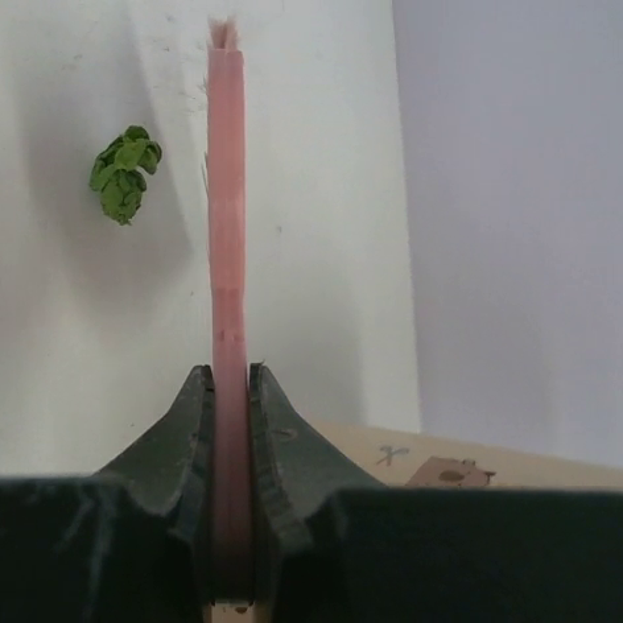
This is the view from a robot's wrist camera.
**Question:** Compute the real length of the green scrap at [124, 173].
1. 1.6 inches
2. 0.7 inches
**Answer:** 1

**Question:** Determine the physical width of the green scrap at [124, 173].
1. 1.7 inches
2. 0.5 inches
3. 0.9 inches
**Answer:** 3

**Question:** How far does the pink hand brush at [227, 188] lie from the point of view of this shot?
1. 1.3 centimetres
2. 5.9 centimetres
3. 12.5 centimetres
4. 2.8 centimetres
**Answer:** 3

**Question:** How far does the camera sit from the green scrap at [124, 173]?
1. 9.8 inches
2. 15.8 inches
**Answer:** 1

